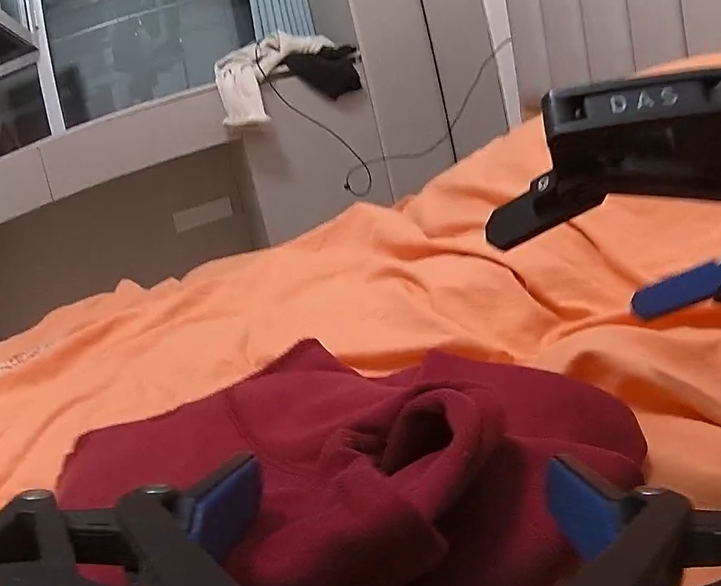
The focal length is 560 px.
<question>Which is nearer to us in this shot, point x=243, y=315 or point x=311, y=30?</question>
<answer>point x=243, y=315</answer>
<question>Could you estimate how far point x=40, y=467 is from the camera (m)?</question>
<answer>0.37 metres</answer>
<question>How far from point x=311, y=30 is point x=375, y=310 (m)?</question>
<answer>2.06 metres</answer>
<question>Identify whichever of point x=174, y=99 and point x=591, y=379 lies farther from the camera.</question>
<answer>point x=174, y=99</answer>
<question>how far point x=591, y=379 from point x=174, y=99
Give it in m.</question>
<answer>1.72 metres</answer>
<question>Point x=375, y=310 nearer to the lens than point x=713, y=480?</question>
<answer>no</answer>
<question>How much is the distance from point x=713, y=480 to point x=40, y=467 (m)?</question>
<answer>0.44 metres</answer>
